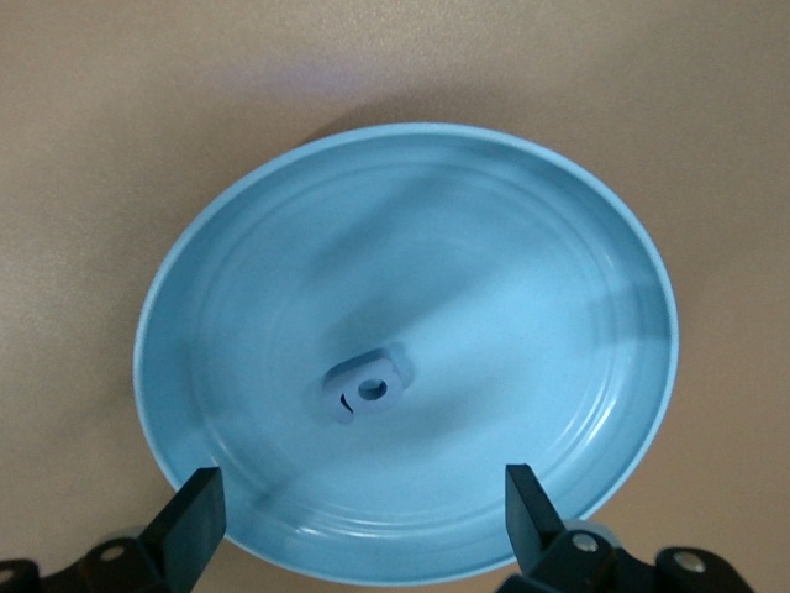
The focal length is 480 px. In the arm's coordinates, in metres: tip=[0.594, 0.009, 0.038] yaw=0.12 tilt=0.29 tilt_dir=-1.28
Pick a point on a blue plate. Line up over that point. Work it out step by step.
Blue plate: pixel (459, 250)
Spot straight below the gripper: (366, 414)
Gap right in the image ≈ 0.037 m
Gap up in the image ≈ 0.066 m
Image right, in the arm's axes = (cos(yaw), sin(yaw)) = (cos(0.12), sin(0.12)) = (0.993, 0.120)
Image up, in the arm's axes = (-sin(yaw), cos(yaw)) = (-0.120, 0.993)
Move = gap right * image right + gap up * image up = 0.037 * (0.993, 0.120) + 0.066 * (-0.120, 0.993) = (0.029, 0.070) m
New position = tip + move = (0.594, 0.009) + (0.029, 0.070) = (0.623, 0.079) m
Distance to move = sqrt(0.029^2 + 0.070^2) = 0.076 m
Lined up already (within 0.02 m)? 0.076 >= 0.02, so no
